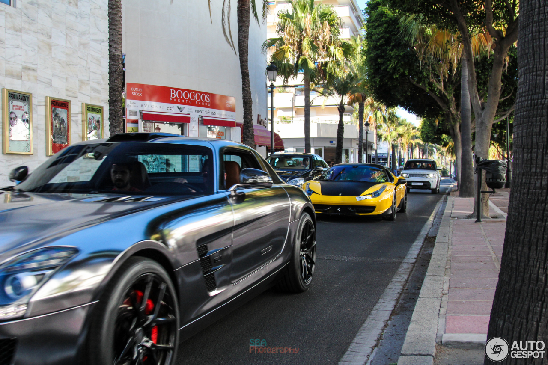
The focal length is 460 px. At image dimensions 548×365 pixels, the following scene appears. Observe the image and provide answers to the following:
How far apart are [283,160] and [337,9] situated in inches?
2114

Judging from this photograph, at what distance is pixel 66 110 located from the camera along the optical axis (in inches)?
532

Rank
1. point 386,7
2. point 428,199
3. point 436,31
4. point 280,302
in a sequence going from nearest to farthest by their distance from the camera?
point 280,302 → point 436,31 → point 428,199 → point 386,7

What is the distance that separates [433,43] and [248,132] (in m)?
7.34

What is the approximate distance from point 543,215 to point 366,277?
3.43 meters

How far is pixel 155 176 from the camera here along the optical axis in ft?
12.1

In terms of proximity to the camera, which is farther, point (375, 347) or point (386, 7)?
point (386, 7)

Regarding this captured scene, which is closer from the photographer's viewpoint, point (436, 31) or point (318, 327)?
point (318, 327)

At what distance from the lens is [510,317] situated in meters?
2.39

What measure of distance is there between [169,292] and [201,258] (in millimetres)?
358

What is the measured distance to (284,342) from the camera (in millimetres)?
3496

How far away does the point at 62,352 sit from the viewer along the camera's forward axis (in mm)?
1866

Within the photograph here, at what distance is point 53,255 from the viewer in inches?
79.0

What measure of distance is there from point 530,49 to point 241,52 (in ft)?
50.8

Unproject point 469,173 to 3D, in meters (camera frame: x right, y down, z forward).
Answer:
(7.41, -0.36, 17.44)

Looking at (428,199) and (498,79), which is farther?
(428,199)

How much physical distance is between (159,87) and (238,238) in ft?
59.3

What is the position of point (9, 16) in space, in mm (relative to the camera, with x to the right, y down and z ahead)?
(-6649, -4171, 11555)

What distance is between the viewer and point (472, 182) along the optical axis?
58.3 feet

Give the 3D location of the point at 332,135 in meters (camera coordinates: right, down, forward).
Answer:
(6.41, -5.25, 50.88)

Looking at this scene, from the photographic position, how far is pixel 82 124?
1416 centimetres

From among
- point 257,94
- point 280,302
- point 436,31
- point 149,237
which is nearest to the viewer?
point 149,237

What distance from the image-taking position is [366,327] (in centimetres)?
390
